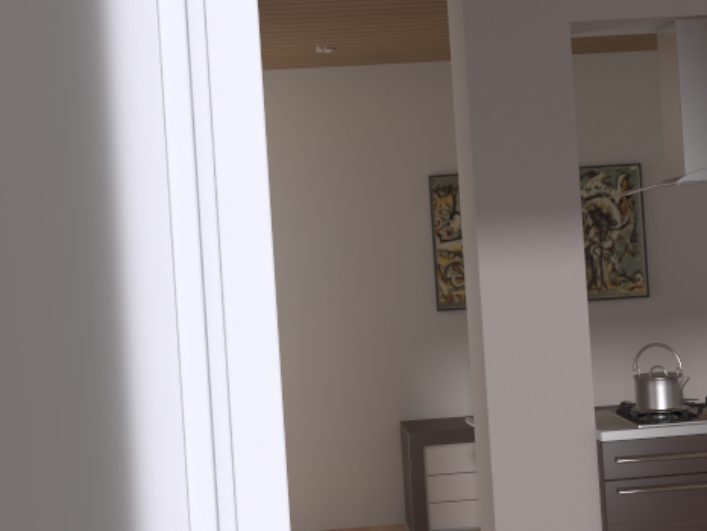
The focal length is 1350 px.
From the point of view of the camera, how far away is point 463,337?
7931mm

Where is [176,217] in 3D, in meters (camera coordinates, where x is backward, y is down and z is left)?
(-1.49, -0.05, 0.19)

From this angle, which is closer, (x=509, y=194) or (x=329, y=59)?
(x=509, y=194)

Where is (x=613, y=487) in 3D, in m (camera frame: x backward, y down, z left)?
(-4.93, 0.82, -0.96)

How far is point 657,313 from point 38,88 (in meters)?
6.89

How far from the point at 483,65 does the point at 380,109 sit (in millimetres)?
2949

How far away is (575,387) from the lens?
5.00m

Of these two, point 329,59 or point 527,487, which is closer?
point 527,487

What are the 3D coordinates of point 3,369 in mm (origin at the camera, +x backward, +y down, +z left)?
(-1472, 112, 378)

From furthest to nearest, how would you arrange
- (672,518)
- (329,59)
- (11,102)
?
(329,59), (672,518), (11,102)

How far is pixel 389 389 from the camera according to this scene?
7.91m

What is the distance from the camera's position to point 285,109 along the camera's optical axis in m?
7.86

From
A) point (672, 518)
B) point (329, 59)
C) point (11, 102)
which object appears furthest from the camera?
point (329, 59)

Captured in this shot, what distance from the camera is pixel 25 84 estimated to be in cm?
147

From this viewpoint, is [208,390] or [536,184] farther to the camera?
[536,184]

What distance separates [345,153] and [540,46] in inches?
118

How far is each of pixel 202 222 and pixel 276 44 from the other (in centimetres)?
551

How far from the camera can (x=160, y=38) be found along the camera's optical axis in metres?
1.48

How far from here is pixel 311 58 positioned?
7470 millimetres

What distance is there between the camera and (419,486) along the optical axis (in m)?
7.39

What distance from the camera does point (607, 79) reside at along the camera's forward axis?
796 cm

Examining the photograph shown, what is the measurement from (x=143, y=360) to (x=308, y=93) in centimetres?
648

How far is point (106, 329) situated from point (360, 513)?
658 cm
